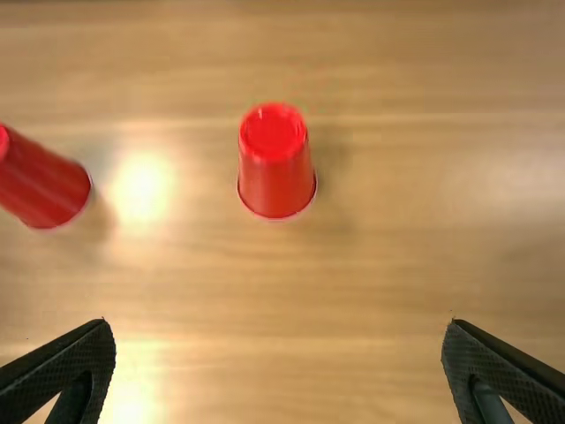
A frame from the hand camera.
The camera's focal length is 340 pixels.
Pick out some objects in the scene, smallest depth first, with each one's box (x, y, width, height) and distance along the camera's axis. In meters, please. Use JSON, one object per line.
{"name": "red plastic cup", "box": [237, 103, 79, 116], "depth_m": 0.325}
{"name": "red plastic cup", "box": [0, 125, 92, 104], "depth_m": 0.363}

